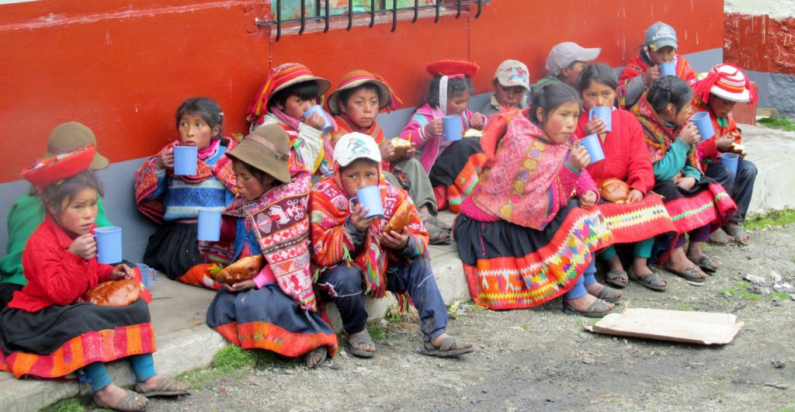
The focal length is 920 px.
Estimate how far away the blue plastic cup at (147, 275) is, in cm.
460.9
